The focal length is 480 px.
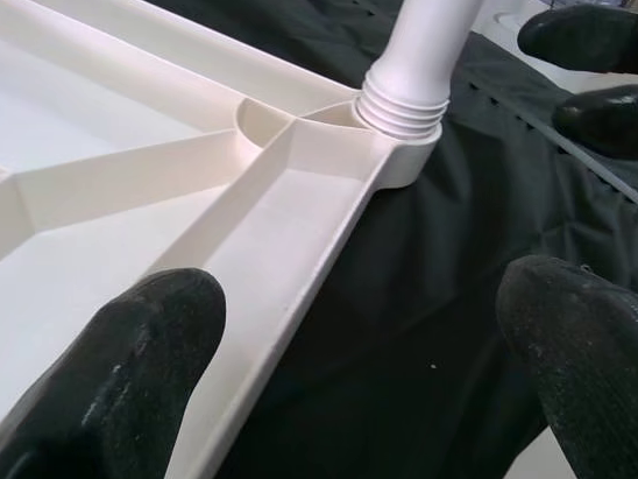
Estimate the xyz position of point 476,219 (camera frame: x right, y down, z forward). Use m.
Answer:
(0.093, -0.012, 0.281)

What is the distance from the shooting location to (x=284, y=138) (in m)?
0.236

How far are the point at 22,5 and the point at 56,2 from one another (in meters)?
0.025

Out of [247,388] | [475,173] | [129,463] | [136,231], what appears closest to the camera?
[129,463]

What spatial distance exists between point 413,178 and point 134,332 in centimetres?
23.3

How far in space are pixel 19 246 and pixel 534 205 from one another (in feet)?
0.937

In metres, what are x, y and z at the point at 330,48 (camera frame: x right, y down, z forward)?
(0.009, -0.154, 0.384)

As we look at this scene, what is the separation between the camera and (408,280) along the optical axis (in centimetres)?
23.1

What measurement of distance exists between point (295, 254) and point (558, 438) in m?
0.133

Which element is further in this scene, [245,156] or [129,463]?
[245,156]

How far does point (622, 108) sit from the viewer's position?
18.5cm

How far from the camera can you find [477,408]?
0.193 meters

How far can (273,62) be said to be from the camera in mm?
275

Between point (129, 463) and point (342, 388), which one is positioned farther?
point (342, 388)

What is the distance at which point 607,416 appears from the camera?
0.227 ft

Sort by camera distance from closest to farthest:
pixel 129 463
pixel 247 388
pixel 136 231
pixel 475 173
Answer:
pixel 129 463, pixel 247 388, pixel 136 231, pixel 475 173

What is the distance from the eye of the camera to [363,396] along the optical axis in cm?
18.1

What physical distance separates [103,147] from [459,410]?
0.199 meters

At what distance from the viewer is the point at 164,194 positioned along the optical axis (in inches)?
8.45

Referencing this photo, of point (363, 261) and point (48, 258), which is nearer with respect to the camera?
point (48, 258)

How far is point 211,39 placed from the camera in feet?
0.908

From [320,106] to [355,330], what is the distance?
141mm

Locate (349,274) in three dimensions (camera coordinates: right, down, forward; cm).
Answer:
(1.4, 1.7, 22.3)
